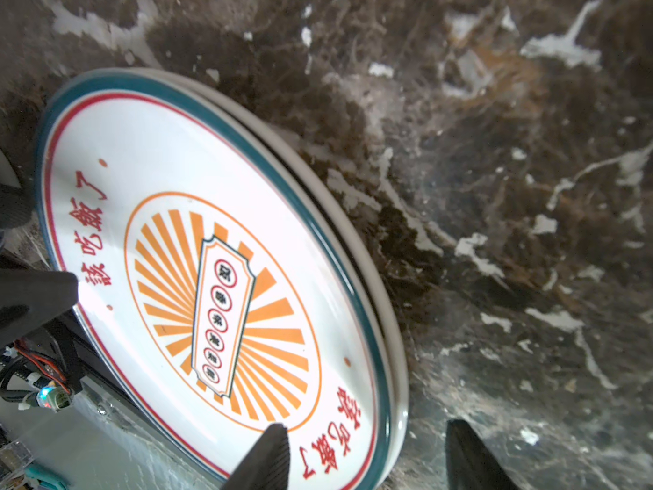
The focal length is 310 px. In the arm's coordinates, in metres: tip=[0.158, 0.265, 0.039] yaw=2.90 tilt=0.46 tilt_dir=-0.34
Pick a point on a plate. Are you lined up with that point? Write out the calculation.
Plate: at (226, 317)
Going straight down, the gripper lands at: (374, 421)
Gap right in the image ≈ -0.074 m
Gap up in the image ≈ 0.008 m
Image right, in the arm's axes = (cos(yaw), sin(yaw)) = (cos(2.90), sin(2.90)) = (-0.971, 0.239)
Image up, in the arm's axes = (-sin(yaw), cos(yaw)) = (-0.239, -0.971)
Move = gap right × image right + gap up × image up = -0.074 × (-0.971, 0.239) + 0.008 × (-0.239, -0.971) = (0.070, -0.025) m
New position = tip + move = (0.158, 0.265) + (0.070, -0.025) = (0.228, 0.240) m
Distance to move = √(0.070² + (-0.025)²) = 0.074 m
Lined up (within 0.02 m)? 0.074 ≥ 0.02, so no
